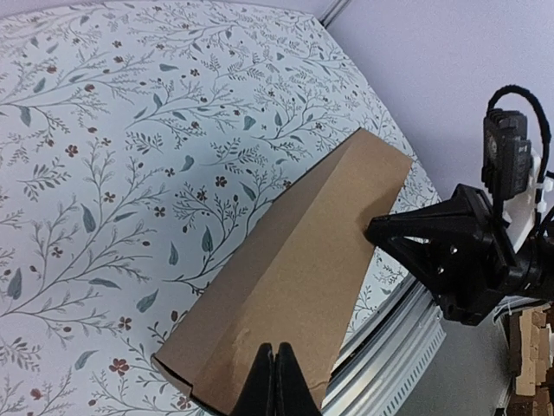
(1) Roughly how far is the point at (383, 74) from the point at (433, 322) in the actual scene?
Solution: approx. 65.1cm
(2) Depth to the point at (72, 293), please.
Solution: approx. 24.3cm
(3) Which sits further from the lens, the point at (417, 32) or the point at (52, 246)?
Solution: the point at (417, 32)
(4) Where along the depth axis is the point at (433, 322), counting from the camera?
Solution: approx. 48.6cm
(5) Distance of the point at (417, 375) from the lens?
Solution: approx. 41.7cm
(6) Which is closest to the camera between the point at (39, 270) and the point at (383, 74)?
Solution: the point at (39, 270)
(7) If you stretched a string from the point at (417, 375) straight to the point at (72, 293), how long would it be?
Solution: approx. 53.4cm
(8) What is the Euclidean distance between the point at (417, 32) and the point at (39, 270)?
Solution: approx. 90.1cm
